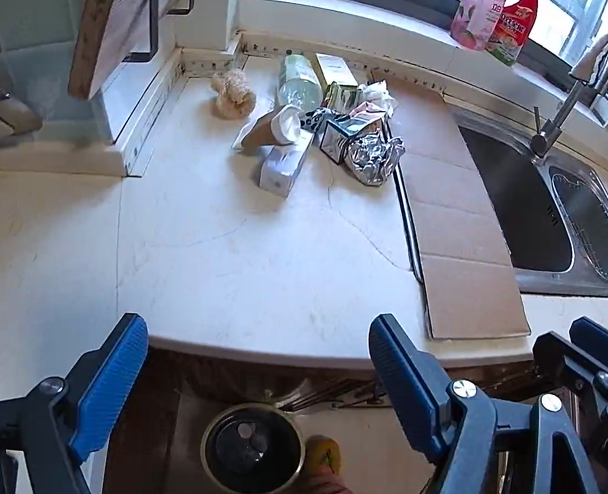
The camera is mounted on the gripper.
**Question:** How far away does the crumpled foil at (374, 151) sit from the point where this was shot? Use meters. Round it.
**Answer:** ~0.42 m

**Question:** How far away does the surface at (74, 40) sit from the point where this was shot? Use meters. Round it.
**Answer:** ~0.21 m

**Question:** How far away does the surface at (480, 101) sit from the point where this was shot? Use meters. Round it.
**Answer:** ~0.66 m

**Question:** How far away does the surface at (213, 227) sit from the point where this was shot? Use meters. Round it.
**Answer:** ~0.35 m

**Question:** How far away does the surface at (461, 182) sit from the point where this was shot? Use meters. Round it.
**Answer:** ~0.47 m

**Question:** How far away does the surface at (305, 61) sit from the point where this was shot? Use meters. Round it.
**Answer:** ~0.47 m

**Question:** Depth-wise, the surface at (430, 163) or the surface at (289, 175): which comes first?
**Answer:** the surface at (289, 175)

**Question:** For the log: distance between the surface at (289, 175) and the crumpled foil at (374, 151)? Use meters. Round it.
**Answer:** ~0.13 m

